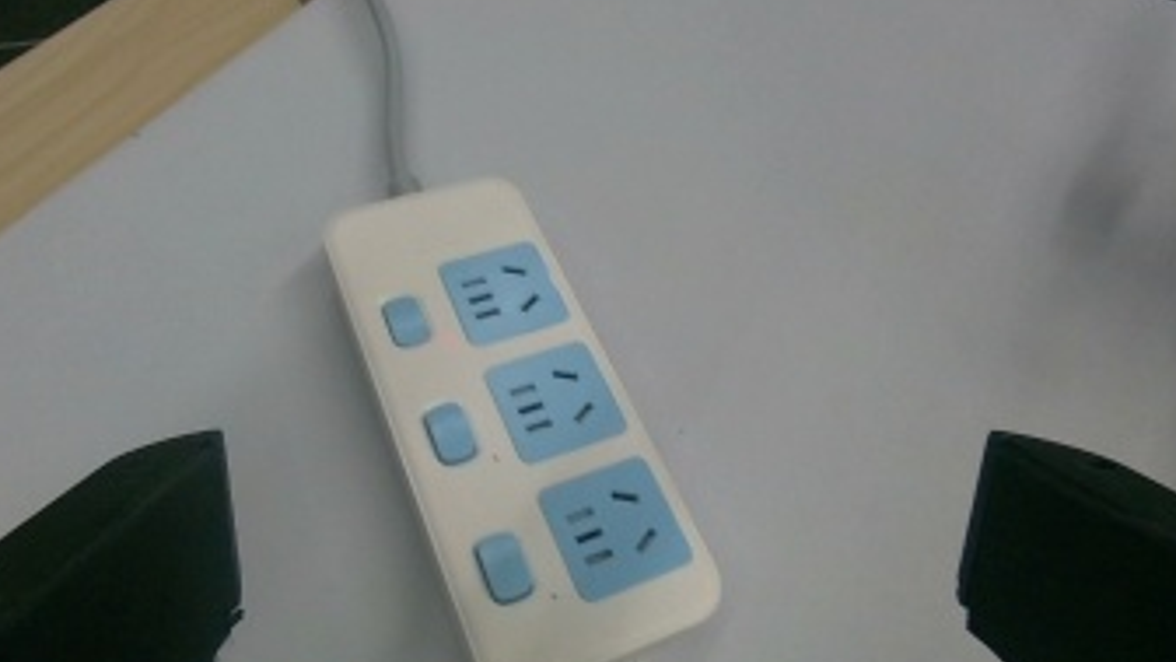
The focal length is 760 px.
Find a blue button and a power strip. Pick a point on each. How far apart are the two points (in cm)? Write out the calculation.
Blue button: pixel (498, 555), depth ≈ 20.3 cm
Power strip: pixel (568, 544), depth ≈ 20.7 cm
Gap across the image ≈ 1.9 cm
Depth gap = 20.7 − 20.3 = 0.4 cm
Total distance = √(gap across the image² + depth gap²) = √(1.9² + 0.4²) = 1.9 cm
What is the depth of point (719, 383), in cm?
27.1
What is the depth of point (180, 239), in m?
0.278
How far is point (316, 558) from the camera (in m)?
0.230
